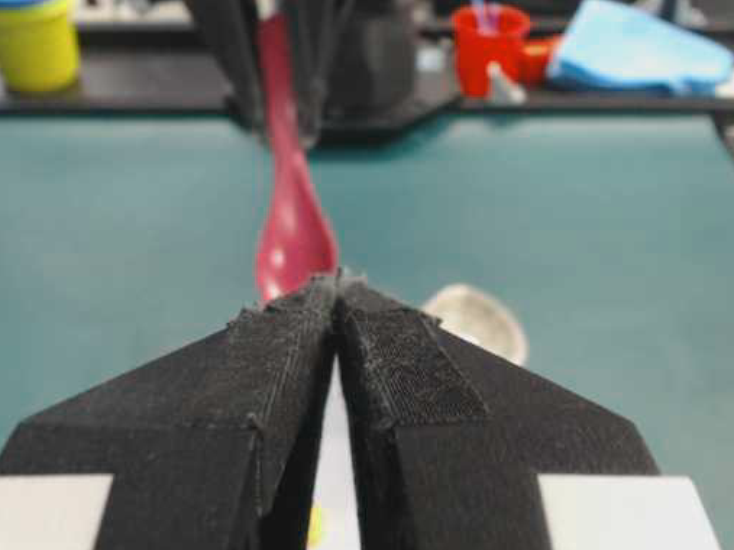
The red cup at pixel (x=488, y=47) is at a depth of 31.9 inches.
Of the spot at pixel (x=113, y=181) and the blue cloth at pixel (x=634, y=51), the more distant from the viewpoint is the blue cloth at pixel (x=634, y=51).
The depth offset of the yellow tub at pixel (x=31, y=28) relative to the spot at pixel (x=346, y=523) is 13.1 inches.
Comparing the spot at pixel (x=553, y=369) and the spot at pixel (x=413, y=146), the more distant object is the spot at pixel (x=413, y=146).
The depth of the spot at pixel (x=550, y=416) is 2.7 inches.
